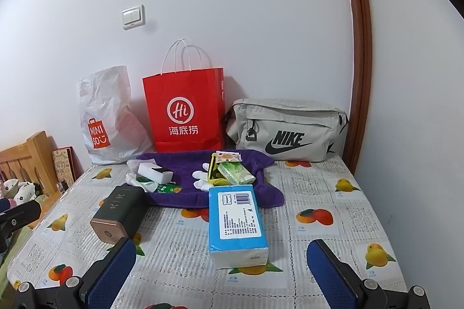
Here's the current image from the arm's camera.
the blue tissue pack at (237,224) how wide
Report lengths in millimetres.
87
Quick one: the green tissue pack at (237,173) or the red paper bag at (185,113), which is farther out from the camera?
red paper bag
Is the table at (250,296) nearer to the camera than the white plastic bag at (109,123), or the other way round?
table
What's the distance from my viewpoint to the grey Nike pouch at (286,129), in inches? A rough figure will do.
22
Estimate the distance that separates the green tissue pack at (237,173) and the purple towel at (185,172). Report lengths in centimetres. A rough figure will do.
18
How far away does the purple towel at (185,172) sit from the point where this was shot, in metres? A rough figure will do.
0.57
